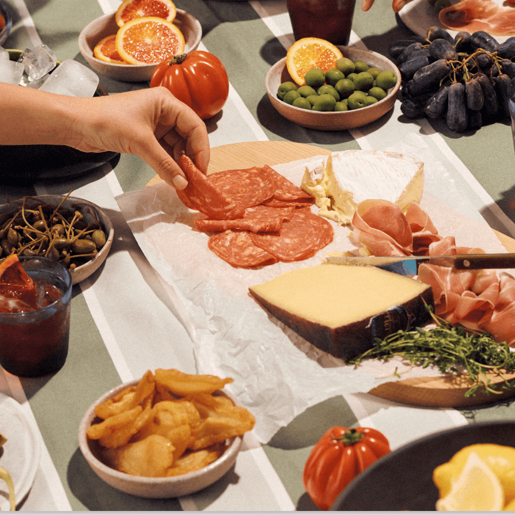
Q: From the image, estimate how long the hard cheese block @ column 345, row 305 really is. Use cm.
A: Best guess, 15.6 cm.
